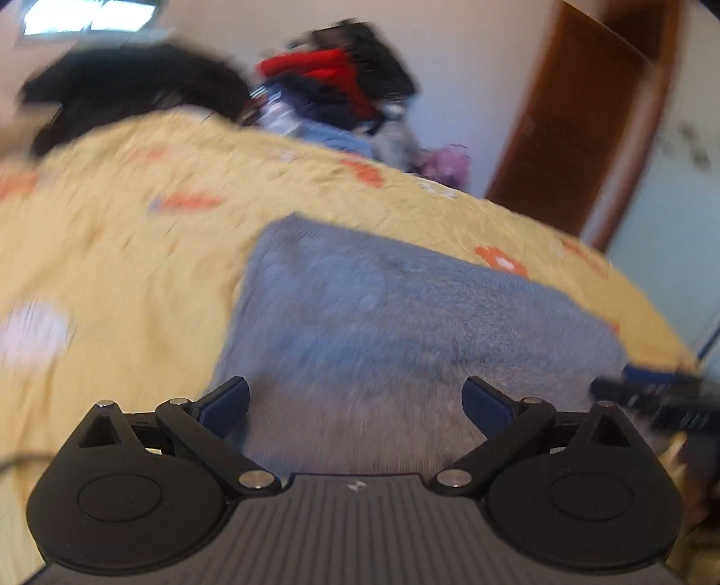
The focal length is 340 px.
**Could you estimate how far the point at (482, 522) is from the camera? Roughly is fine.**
5 cm

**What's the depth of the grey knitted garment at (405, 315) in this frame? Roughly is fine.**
24 cm

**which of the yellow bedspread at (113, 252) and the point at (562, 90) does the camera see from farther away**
the point at (562, 90)

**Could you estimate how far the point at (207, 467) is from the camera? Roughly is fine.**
6 cm

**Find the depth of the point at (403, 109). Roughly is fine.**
189 cm

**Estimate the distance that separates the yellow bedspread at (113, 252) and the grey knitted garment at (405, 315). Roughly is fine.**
24 cm

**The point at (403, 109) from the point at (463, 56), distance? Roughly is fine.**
69 cm

